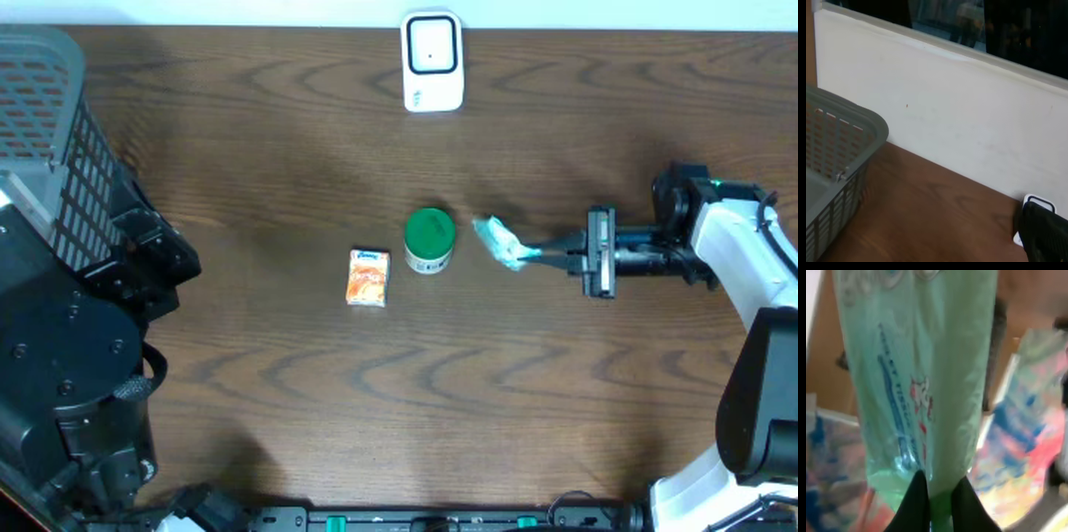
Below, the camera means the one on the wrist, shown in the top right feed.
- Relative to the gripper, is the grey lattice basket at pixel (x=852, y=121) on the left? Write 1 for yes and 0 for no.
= 1
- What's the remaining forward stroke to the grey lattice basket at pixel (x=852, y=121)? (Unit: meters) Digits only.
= 0.382
